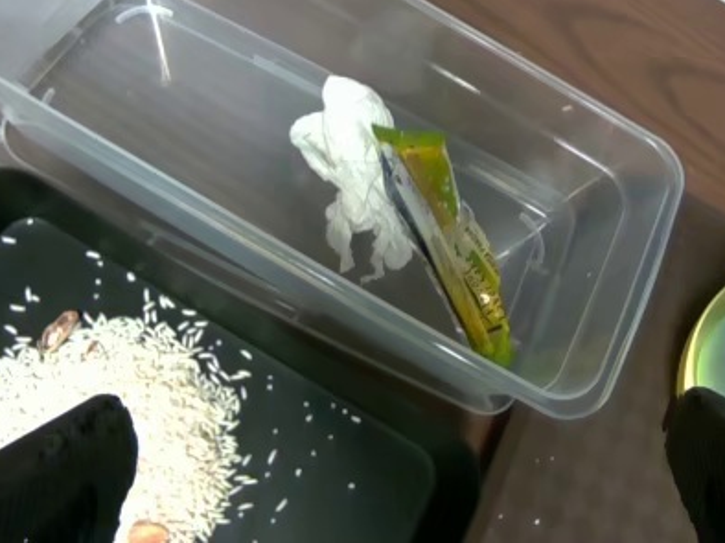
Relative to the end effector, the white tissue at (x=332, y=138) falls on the left.
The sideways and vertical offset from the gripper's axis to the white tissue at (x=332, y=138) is 0.033 meters to the left and 0.030 meters down.
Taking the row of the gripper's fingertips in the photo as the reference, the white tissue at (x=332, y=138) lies above it.
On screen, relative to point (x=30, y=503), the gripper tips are higher.
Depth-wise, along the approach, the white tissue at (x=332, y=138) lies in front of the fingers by 0.226 meters.
